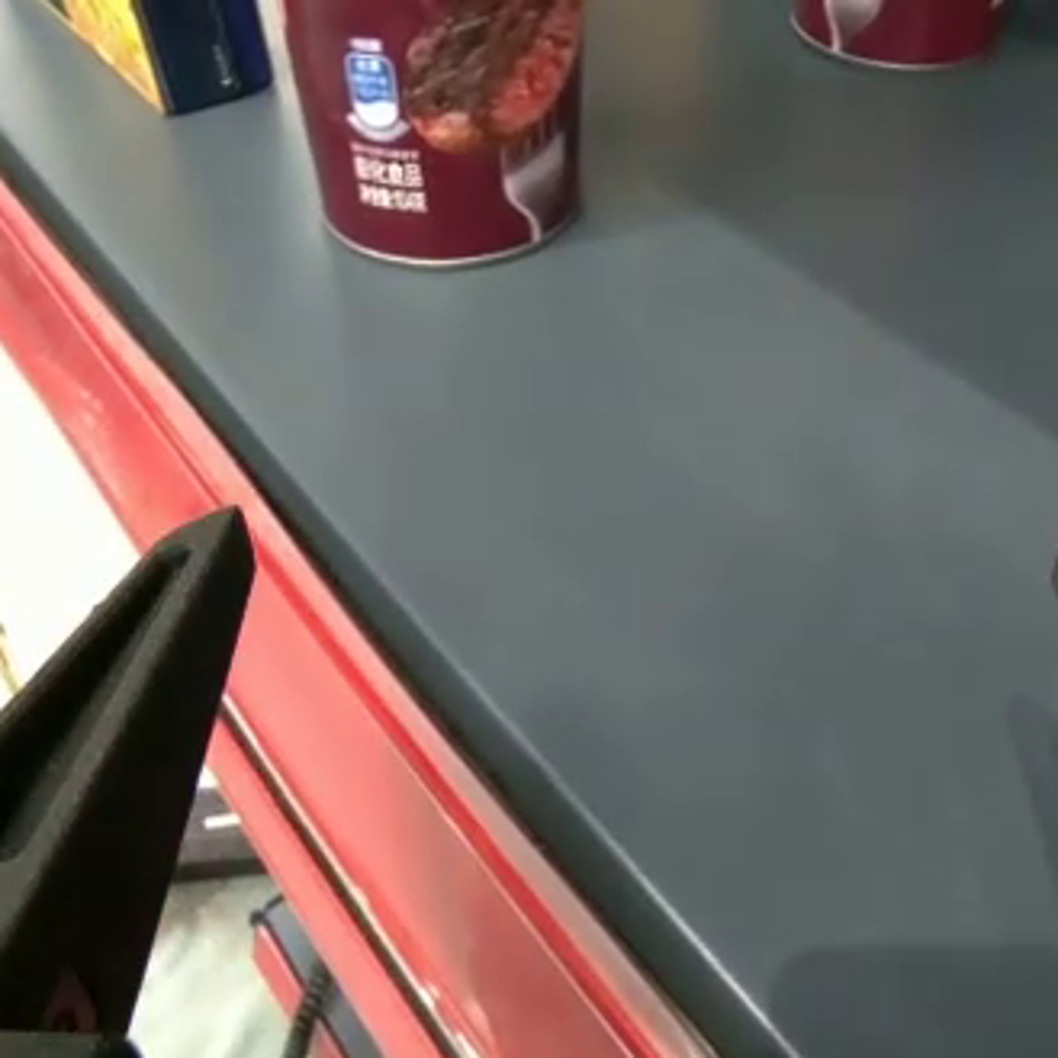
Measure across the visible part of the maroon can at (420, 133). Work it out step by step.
Actual span ≈ 6.4 cm
Edge pixels: (307, 133), (577, 133)
Apparent span = 577 - 307 = 270 px
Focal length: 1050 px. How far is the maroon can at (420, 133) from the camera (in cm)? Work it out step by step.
Distance from the camera = focal length * actual span / apparent span = 1050 * 6.4 / 270 = 24.9 cm
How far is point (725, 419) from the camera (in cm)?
22.7
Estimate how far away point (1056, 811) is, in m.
0.164
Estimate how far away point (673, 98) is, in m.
0.332
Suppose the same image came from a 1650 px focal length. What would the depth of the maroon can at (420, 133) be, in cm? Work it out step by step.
Distance from the camera = focal length * actual span / apparent span = 1650 * 6.4 / 270 = 39.1 cm
